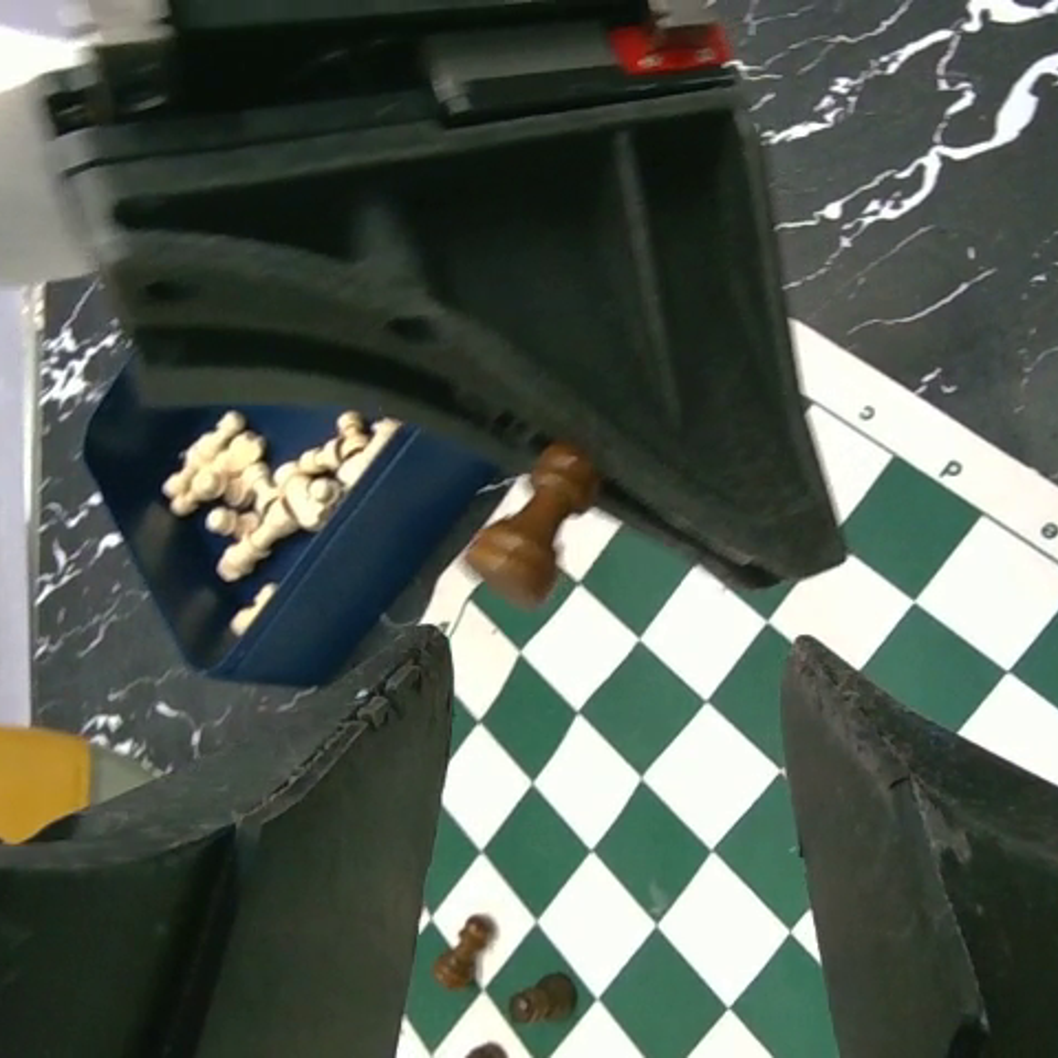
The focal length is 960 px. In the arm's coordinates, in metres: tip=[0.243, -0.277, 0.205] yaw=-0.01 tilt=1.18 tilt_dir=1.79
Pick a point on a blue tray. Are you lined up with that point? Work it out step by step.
Blue tray: at (344, 567)
Going straight down, the gripper lands at: (902, 713)
Offset right in the image ≈ -0.221 m
Offset up in the image ≈ 0.064 m
Image right, in the arm's axes = (cos(yaw), sin(yaw)) = (cos(-0.01), sin(-0.01)) = (1.000, -0.010)
Image up, in the arm's axes = (-sin(yaw), cos(yaw)) = (0.010, 1.000)
Move = offset right × image right + offset up × image up = -0.221 × (1.000, -0.010) + 0.064 × (0.010, 1.000) = (-0.220, 0.066) m
New position = tip + move = (0.243, -0.277) + (-0.220, 0.066) = (0.023, -0.211) m
Length of the move = √((-0.220)² + 0.066²) = 0.230 m
Lined up (within 0.02 m)? 0.230 ≥ 0.02, so no
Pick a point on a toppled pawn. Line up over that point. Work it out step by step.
Toppled pawn: at (545, 1001)
Going straight down, the gripper lands at: (902, 713)
Offset right in the image ≈ -0.129 m
Offset up in the image ≈ -0.099 m
Image right, in the arm's axes = (cos(yaw), sin(yaw)) = (cos(-0.01), sin(-0.01)) = (1.000, -0.010)
Image up, in the arm's axes = (-sin(yaw), cos(yaw)) = (0.010, 1.000)
Move = offset right × image right + offset up × image up = -0.129 × (1.000, -0.010) + (-0.099) × (0.010, 1.000) = (-0.130, -0.098) m
New position = tip + move = (0.243, -0.277) + (-0.130, -0.098) = (0.113, -0.375) m
Length of the move = √((-0.130)² + (-0.098)²) = 0.163 m
Lined up before moving (within 0.02 m)? 0.163 ≥ 0.02, so no
